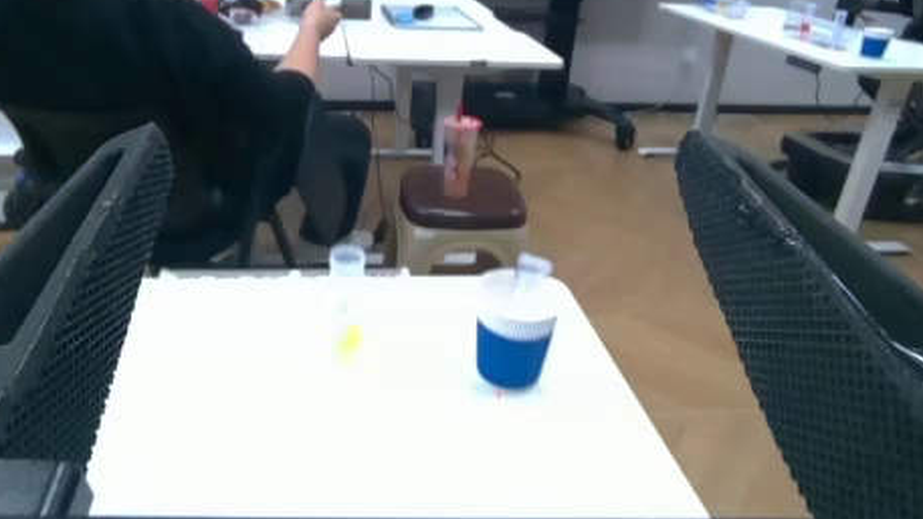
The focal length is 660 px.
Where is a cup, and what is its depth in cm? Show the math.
Position in the image: (463, 128)
Opposite edges: (461, 116), (461, 196)
Span in the image = 196 - 116 = 80 px
Actual span ≈ 18.8 cm
Depth = focal length * actual span / span in the image = 660 * 18.8 / 80 = 155.1 cm
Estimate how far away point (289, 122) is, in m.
1.309
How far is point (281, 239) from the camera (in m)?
1.642
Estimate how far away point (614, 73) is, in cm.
363.2
